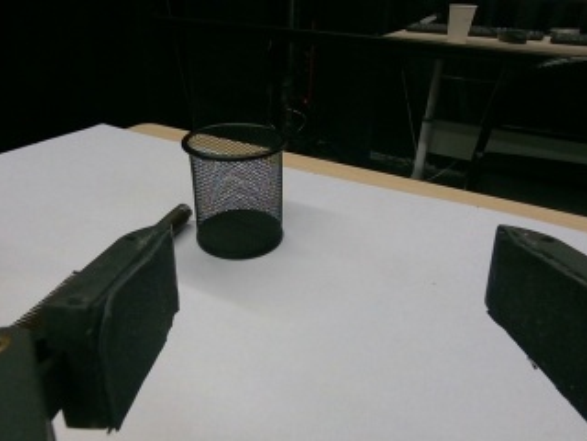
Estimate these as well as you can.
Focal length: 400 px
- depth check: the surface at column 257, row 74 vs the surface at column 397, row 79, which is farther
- the surface at column 397, row 79
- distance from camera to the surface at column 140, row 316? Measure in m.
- around 0.08 m
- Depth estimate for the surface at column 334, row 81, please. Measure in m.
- around 1.93 m
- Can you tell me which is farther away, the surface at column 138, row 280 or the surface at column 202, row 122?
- the surface at column 202, row 122
